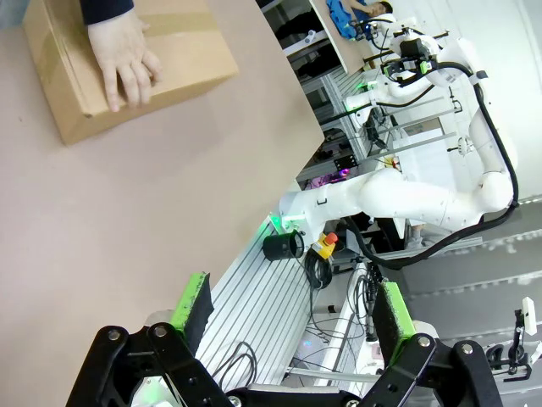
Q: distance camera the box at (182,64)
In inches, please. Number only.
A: 18.1
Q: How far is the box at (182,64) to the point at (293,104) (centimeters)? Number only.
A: 54.7
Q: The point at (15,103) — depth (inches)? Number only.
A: 12.6
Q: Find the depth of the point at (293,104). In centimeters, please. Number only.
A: 95.2
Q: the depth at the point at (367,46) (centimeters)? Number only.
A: 228.4
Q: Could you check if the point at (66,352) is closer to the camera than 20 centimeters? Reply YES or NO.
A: NO
